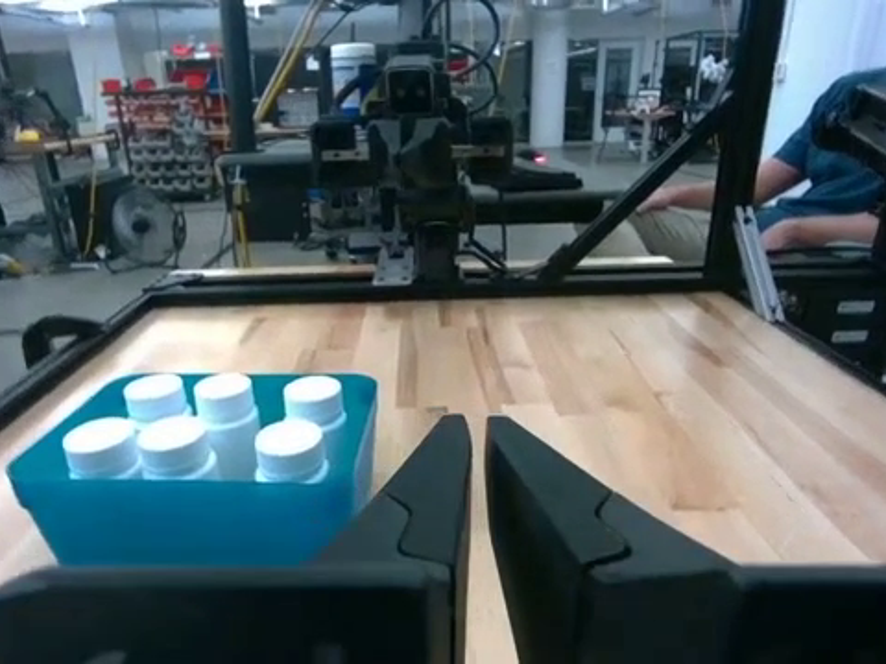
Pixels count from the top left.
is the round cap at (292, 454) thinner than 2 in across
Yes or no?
yes
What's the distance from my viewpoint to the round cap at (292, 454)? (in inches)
around 11.9 in
